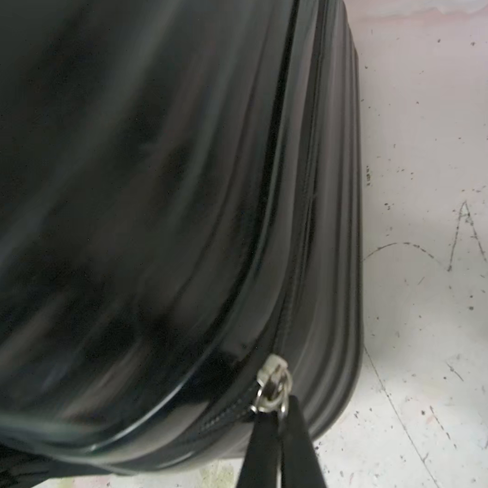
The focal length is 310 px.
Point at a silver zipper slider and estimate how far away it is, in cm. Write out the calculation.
Position in the image: (273, 375)
Edge pixels: (257, 382), (291, 389)
Apparent size = sqrt((291 - 257)^2 + (389 - 382)^2) = 35 px
True size: about 1.0 cm
Distance = focal length * true size / apparent size = 310 * 1.0 / 35 = 8.9 cm
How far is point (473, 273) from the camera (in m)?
0.20
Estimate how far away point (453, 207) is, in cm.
22.0
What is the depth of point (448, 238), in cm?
21.4
